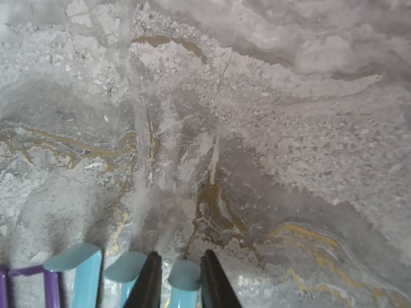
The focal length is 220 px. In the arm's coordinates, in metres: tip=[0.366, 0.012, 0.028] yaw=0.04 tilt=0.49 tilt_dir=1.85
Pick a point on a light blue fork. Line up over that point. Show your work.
Light blue fork: at (182, 295)
Going straight down, the gripper lands at: (189, 243)
Error right in the image ≈ -0.003 m
Error up in the image ≈ -0.024 m
Image right, in the arm's axes = (cos(yaw), sin(yaw)) = (cos(0.04), sin(0.04)) = (0.999, 0.040)
Image up, in the arm's axes = (-sin(yaw), cos(yaw)) = (-0.040, 0.999)
Move = error right × image right + error up × image up = -0.003 × (0.999, 0.040) + (-0.024) × (-0.040, 0.999) = (-0.002, -0.024) m
New position = tip + move = (0.366, 0.012) + (-0.002, -0.024) = (0.364, -0.012) m
Distance to move = √((-0.002)² + (-0.024)²) = 0.024 m
Lined up already (within 0.02 m)? 0.024 ≥ 0.02, so no
